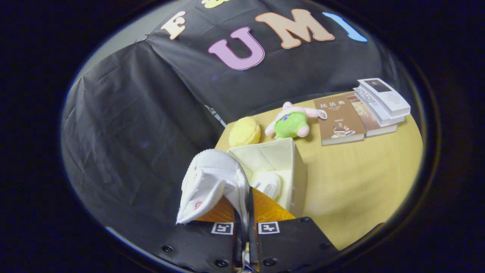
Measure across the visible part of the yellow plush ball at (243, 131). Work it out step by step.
Physical span ~ 16.1 cm
Edge pixels: (228, 134), (260, 128)
Span in pixels = sqrt((260 - 228)**2 + (134 - 128)**2) = 33 px
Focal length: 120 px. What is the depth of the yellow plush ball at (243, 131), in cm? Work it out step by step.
Distance = focal length * physical span / span in pixels = 120 * 16.1 / 33 = 58.5 cm
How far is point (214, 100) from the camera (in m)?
0.93
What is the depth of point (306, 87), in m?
0.66
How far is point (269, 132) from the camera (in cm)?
52.5
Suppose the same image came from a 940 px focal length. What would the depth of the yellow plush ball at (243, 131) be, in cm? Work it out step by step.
Distance = focal length * physical span / span in pixels = 940 * 16.1 / 33 = 458.6 cm
